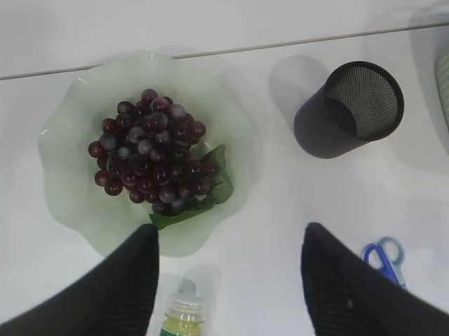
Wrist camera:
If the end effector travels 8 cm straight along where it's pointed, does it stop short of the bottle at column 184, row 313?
yes

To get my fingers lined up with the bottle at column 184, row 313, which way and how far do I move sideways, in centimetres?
My estimate is 4.2 cm to the left.

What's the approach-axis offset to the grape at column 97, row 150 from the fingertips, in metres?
0.243 m along the approach axis.

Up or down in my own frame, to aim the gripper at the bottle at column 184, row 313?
Go down.

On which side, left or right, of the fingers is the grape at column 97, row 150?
From what I can see, left.

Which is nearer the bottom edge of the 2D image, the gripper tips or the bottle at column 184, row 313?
The bottle at column 184, row 313 is nearer the bottom of the 2D image than the gripper tips.

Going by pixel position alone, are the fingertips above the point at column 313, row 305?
Yes.

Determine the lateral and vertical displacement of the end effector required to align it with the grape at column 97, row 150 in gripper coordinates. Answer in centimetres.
You'd move 13.9 cm to the left and 5.3 cm down.

